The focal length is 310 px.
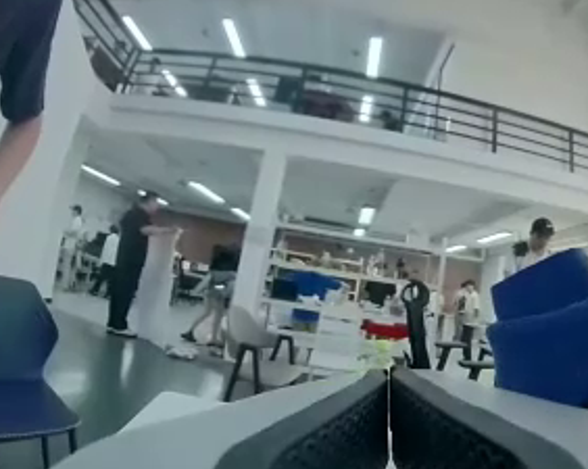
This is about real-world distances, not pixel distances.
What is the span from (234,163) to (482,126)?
355.1 centimetres

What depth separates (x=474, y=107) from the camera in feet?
11.86

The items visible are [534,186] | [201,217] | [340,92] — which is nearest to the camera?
[534,186]

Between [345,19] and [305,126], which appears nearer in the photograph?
[305,126]

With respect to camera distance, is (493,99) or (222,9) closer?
(493,99)

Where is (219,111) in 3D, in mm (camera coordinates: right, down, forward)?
(-904, -1415, 3620)

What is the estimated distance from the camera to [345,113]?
13.085 ft

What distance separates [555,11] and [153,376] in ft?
24.40

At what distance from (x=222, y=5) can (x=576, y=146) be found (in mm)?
6740

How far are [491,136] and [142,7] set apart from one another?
7.06 metres

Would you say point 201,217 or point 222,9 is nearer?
point 222,9

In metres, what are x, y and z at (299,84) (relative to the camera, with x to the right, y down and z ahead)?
(0.007, -1.970, 3.946)

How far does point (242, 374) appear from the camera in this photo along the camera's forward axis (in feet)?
6.10

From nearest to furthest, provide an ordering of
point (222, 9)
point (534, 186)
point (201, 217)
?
point (534, 186) → point (222, 9) → point (201, 217)

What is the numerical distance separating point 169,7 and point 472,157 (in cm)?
638.7

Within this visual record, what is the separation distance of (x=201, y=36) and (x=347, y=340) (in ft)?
22.60

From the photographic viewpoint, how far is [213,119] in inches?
143.71

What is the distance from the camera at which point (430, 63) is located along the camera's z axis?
5.03m

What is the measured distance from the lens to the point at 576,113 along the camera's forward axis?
338.4 cm

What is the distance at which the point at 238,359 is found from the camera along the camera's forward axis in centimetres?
183.7

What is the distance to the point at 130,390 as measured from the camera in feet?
7.58

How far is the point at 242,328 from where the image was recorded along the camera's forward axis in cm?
205.6

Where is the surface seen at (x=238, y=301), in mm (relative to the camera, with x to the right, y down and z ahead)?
(-581, 689, 3341)
